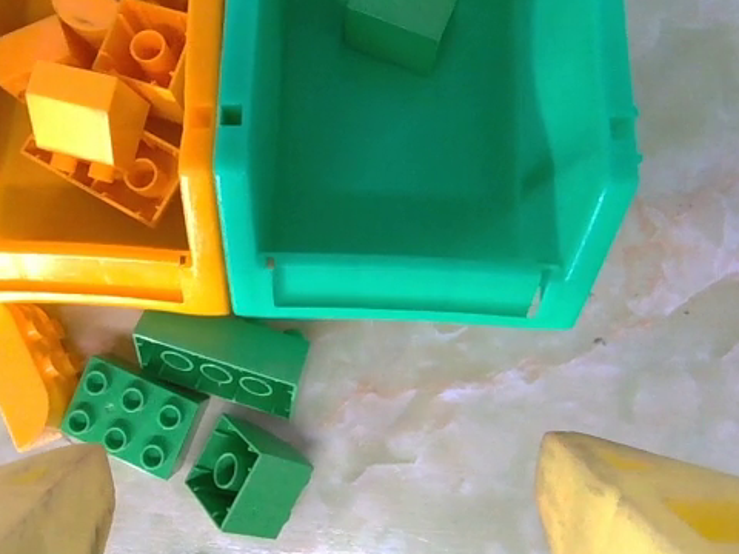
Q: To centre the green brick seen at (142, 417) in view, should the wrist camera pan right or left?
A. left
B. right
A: A.
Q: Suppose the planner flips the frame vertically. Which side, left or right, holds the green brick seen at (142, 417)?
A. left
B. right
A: A.
